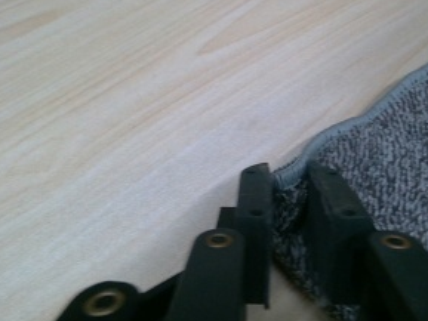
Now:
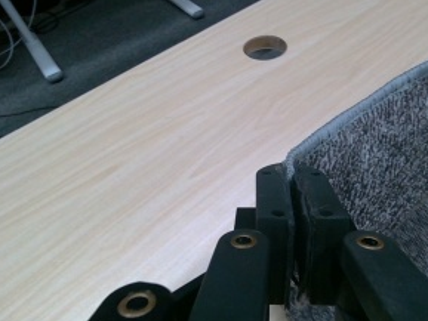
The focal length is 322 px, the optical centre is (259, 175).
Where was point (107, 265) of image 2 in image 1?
[23, 205]
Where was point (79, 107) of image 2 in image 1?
out of view
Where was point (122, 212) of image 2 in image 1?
[60, 103]
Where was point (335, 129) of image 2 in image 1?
moved
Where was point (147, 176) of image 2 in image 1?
[114, 41]
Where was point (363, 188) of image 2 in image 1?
moved
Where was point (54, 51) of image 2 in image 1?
out of view
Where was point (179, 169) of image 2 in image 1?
[178, 36]
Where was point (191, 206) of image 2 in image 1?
[197, 109]
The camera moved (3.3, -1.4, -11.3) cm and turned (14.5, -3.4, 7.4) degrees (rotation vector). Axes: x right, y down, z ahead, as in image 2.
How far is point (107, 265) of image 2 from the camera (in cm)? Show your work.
Match in image 1: (23, 205)
Lens distortion: small
Corrected for the turn = (23, 205) rotated by (-14.5, 3.4, -7.4) degrees = (47, 318)
Disparity in x = 47 - 107 = -60 px
Pixels from centre = 47 - 259 = -212 px
Depth = (focal length * move right - pixels from centre * move ahead) / disparity = (322 * 3.3 - (-212) * (-11.3)) / (-60) = (1062.6 - 2395.6) / (-60) = -1333 / (-60) = 22.2 cm
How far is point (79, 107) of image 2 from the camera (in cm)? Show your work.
Match in image 1: out of view, so can't triangulate
Depth by eye: about 31.9 cm
